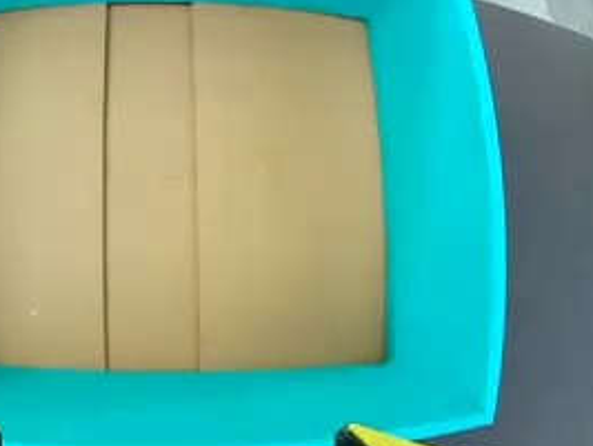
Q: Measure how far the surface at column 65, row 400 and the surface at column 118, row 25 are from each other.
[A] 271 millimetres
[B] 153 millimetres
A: A
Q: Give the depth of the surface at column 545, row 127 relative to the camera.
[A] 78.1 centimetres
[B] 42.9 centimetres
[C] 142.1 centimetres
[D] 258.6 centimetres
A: B
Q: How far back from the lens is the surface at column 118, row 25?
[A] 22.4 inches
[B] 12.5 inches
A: B
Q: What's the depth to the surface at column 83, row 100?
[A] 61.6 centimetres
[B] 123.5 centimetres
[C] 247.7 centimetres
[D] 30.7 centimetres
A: D
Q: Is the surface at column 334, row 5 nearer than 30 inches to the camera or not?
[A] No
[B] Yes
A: B
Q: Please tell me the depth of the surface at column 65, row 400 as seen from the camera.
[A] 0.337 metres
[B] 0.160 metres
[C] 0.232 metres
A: C
